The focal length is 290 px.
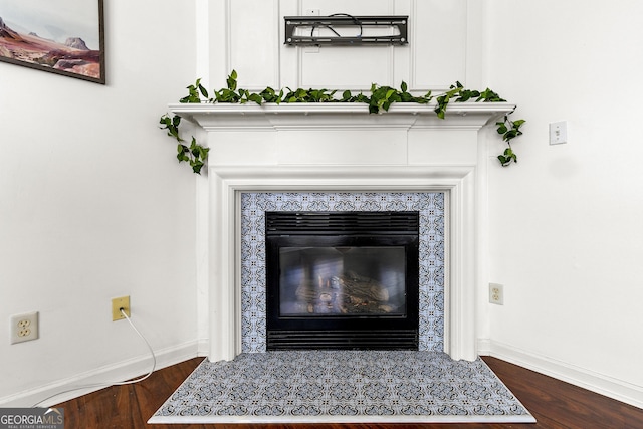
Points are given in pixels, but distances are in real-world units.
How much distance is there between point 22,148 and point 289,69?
126 centimetres

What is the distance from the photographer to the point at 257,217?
1.67 metres

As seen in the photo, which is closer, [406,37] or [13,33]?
[13,33]

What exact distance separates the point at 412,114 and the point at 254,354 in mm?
1562

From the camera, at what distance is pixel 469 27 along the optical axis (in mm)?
1618

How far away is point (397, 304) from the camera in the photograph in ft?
5.63

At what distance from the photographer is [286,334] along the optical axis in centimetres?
169

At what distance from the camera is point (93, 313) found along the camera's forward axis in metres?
1.36

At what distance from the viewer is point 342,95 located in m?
1.59

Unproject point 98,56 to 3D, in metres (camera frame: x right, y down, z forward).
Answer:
(-1.04, -0.74, 1.35)

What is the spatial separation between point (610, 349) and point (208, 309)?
76.9 inches

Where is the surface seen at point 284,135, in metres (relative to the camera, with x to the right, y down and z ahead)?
(-0.19, -0.42, 1.52)

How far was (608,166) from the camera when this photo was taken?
1282 millimetres

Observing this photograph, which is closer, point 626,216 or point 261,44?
point 626,216

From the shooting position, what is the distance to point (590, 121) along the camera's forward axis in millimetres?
1322

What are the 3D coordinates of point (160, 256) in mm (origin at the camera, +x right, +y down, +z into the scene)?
(-860, 225, 1543)

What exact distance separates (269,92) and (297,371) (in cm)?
140

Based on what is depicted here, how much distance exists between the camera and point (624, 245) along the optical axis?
4.11 feet

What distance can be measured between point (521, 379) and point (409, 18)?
6.47ft

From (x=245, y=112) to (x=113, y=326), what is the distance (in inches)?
48.4

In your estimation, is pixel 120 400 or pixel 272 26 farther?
pixel 272 26
